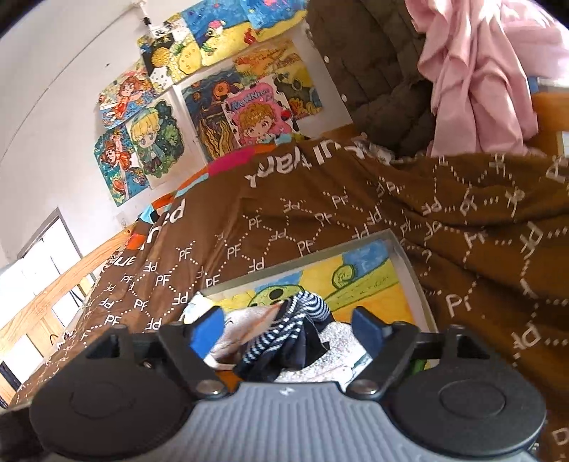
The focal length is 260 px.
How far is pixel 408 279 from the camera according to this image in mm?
285

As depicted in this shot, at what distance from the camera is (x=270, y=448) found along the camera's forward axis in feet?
0.128

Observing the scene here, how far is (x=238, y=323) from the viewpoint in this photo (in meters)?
0.275

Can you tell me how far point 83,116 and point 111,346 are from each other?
1.537 m

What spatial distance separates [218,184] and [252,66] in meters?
0.626

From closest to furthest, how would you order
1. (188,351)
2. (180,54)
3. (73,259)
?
(188,351) → (180,54) → (73,259)

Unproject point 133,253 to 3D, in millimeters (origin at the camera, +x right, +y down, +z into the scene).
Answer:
(-524, 24, 785)

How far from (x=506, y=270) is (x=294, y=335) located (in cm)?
20.8

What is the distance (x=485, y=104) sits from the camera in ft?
0.825

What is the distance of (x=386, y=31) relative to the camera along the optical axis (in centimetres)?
44.3

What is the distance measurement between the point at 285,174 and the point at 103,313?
1.679 ft

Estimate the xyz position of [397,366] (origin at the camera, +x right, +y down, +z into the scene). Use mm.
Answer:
(31, 34, 65)

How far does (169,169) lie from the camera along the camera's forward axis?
3.541ft

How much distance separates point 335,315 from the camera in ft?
1.055

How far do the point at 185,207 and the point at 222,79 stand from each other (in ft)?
2.114

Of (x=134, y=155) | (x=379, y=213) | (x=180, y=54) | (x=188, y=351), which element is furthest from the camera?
(x=134, y=155)

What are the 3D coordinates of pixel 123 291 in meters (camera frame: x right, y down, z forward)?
(-0.391, 0.107, 0.535)

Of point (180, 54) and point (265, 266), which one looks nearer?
point (265, 266)

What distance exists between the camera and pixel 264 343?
19.0cm

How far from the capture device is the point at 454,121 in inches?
12.09

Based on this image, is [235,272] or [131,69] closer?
[235,272]

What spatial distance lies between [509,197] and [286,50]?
1.029m

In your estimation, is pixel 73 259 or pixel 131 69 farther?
pixel 73 259
